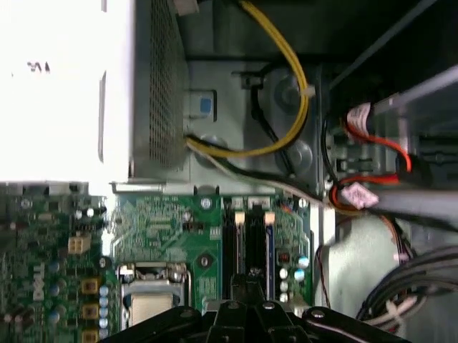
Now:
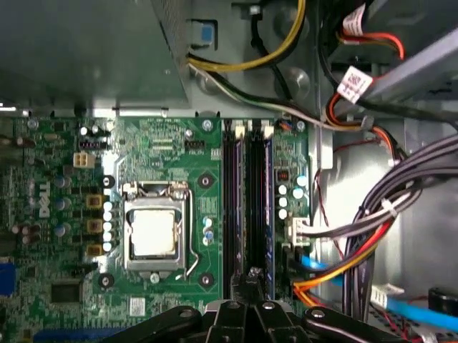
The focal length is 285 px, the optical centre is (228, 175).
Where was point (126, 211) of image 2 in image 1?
[123, 295]
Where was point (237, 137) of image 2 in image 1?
[237, 224]
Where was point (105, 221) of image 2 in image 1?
[101, 306]
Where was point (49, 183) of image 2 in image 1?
[43, 264]
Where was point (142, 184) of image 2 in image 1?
[139, 266]
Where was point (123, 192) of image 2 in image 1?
[120, 275]
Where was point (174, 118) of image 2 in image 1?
[172, 197]
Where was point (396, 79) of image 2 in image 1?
[403, 208]
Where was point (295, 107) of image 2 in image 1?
[296, 186]
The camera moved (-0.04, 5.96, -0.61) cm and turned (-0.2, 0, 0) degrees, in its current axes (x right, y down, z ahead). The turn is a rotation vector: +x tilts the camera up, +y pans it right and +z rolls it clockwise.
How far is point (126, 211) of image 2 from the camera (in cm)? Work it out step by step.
In image 1: (123, 295)
Lens distortion: small
Without the rotation = (123, 295) rotated by (0.2, 0, 0) degrees = (123, 294)
Parallax in y = 294 - 211 = 83 px
Pixels from centre = 294 - 175 = 119 px
Depth = (focal length × move down - pixels from centre × move ahead) / parallax = (285 × 5.96 - 119 × (-0.61)) / 83 = (1698.6 - (-72.59)) / 83 = 1771.19 / 83 = 21.3 cm
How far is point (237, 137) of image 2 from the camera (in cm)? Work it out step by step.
In image 1: (237, 224)
Lens distortion: small
Without the rotation = (237, 224) rotated by (0.2, 0, 0) degrees = (237, 223)
Parallax in y = 223 - 137 = 86 px
Pixels from centre = 223 - 175 = 48 px
Depth = (focal length × move down - pixels from centre × move ahead) / parallax = (285 × 5.96 - 48 × (-0.61)) / 86 = (1698.6 - (-29.28)) / 86 = 1727.88 / 86 = 20.1 cm
